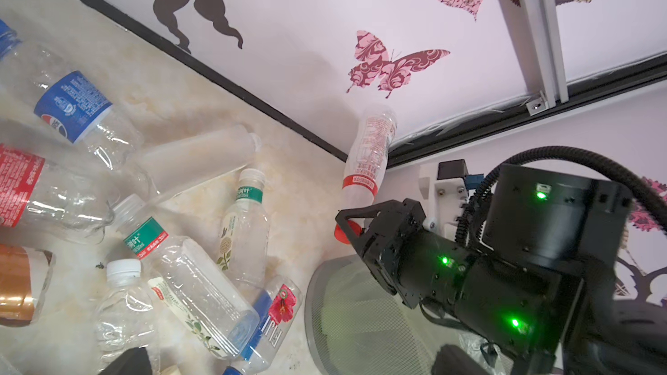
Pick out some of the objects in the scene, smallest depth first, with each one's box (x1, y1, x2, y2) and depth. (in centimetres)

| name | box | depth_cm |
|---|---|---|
| plastic bottle green label | [124, 217, 169, 259] | 32.3 |
| clear plastic bottle | [114, 195, 259, 359] | 33.0 |
| clear plastic bottle | [134, 125, 261, 203] | 34.8 |
| clear plastic bottle | [334, 106, 397, 244] | 39.3 |
| clear plastic bottle | [216, 169, 270, 298] | 40.2 |
| plastic bottle green label | [236, 186, 263, 203] | 44.9 |

